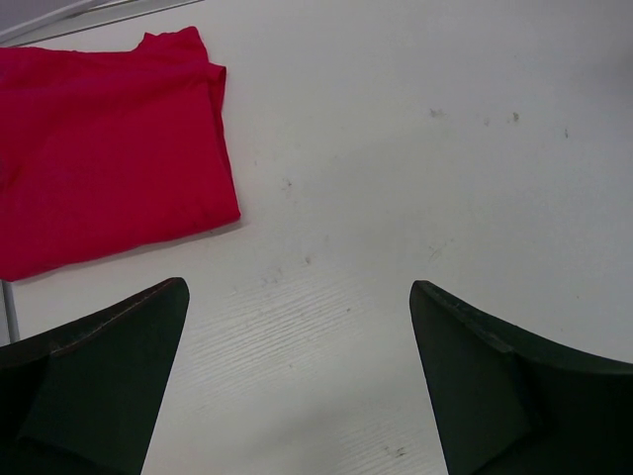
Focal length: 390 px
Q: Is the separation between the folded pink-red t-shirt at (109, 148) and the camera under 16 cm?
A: no
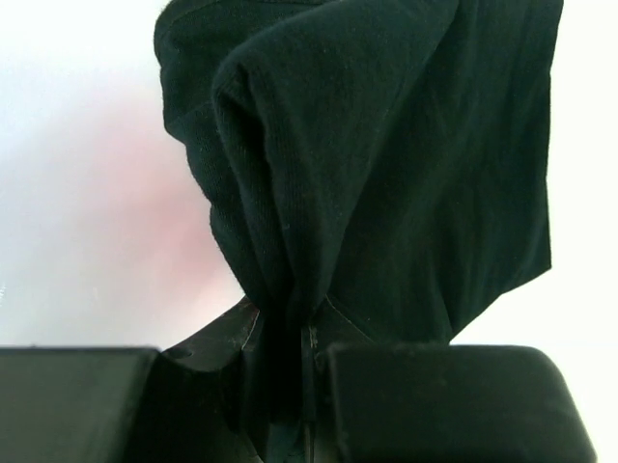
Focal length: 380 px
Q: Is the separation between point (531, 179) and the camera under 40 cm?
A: yes
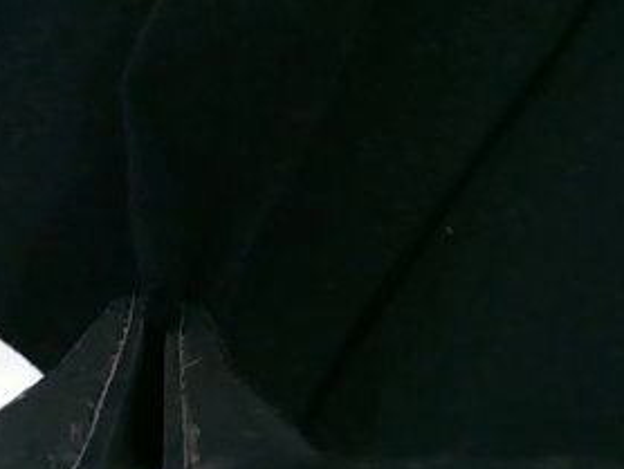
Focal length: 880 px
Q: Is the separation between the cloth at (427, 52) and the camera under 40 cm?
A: yes
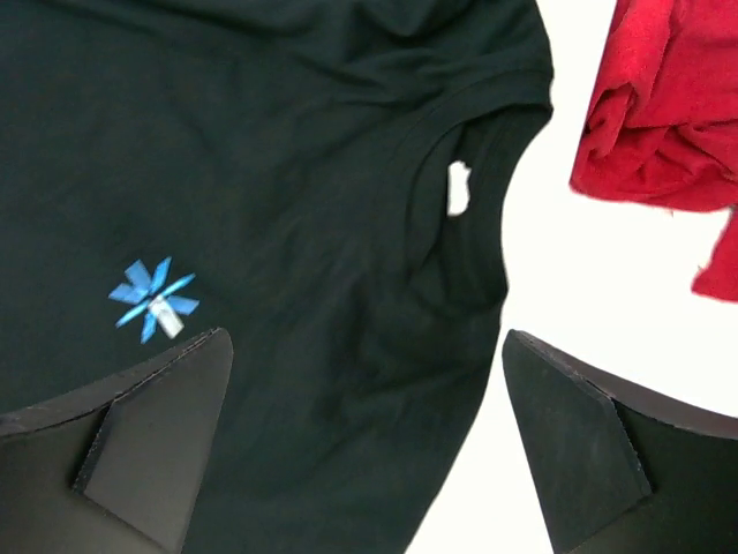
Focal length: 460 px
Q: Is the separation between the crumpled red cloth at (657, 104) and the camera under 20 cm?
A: no
